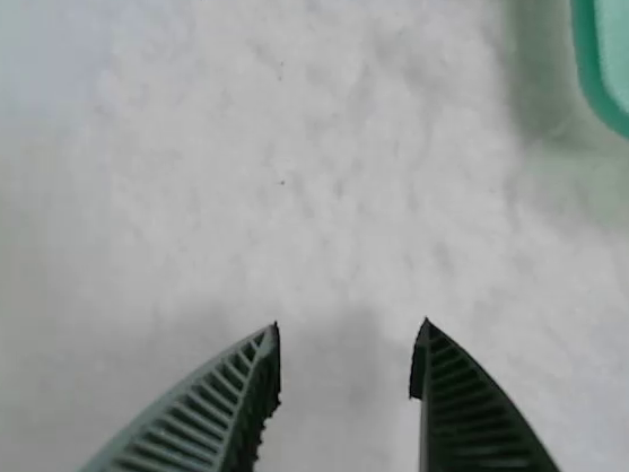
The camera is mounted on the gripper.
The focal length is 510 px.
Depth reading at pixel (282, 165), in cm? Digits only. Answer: 14.4
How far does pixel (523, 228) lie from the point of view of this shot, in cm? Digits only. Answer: 14.0
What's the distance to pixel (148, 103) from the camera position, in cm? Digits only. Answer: 14.7
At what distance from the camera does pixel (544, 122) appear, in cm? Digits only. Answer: 14.2
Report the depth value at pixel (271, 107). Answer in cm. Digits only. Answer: 14.6
